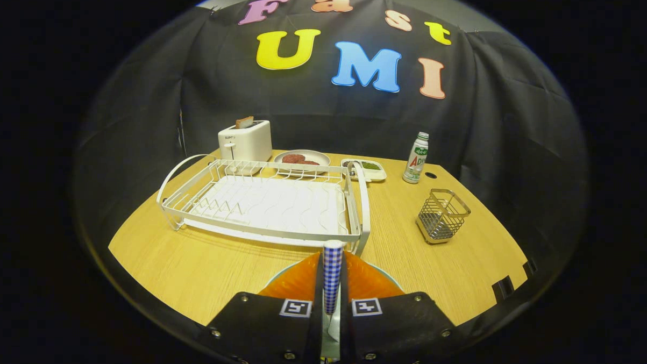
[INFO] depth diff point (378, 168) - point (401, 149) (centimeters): -23.0
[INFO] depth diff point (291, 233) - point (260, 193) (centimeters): -18.7
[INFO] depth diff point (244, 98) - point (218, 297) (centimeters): 53.3
